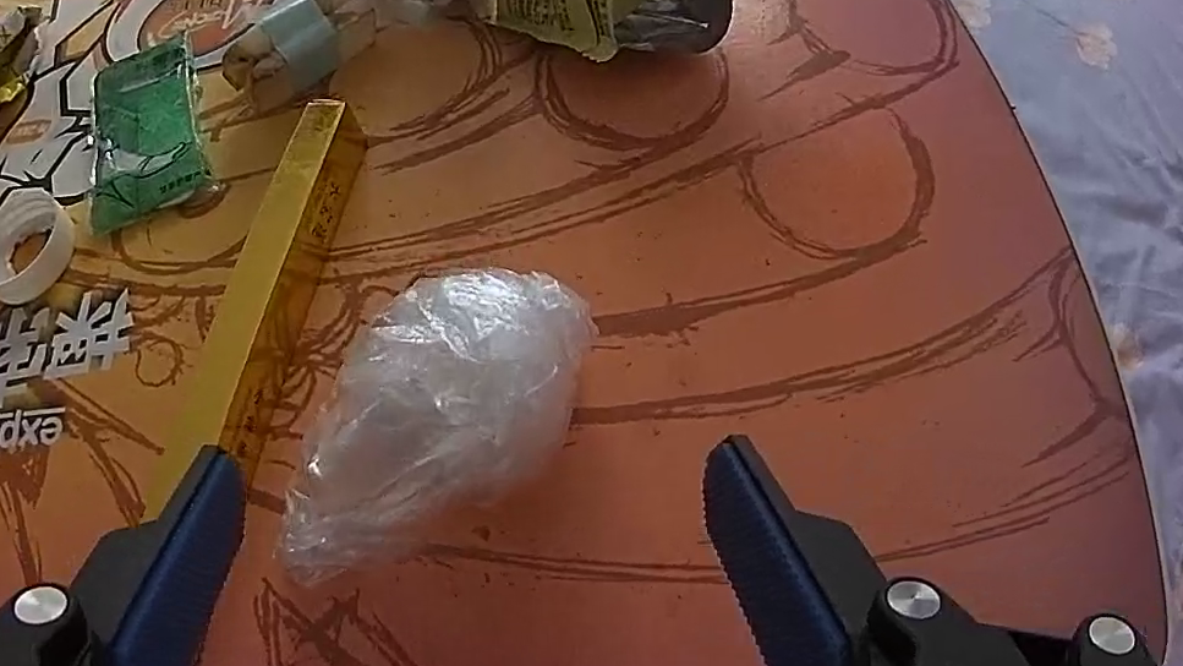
**Question:** Across, is the plastic wrap at 458,387 bigger than 0.016 m?
**Answer:** Yes

**Question:** As seen in the photo, which lies farther from the camera: the long yellow box at 234,387 or the tape roll at 23,216?
**Answer:** tape roll

**Question:** depth of the plastic wrap at 458,387
In m, please. Digits only.
**Answer:** 0.132

**Question:** Before I go further, how long is the plastic wrap at 458,387, in m? Digits only.
**Answer:** 0.064

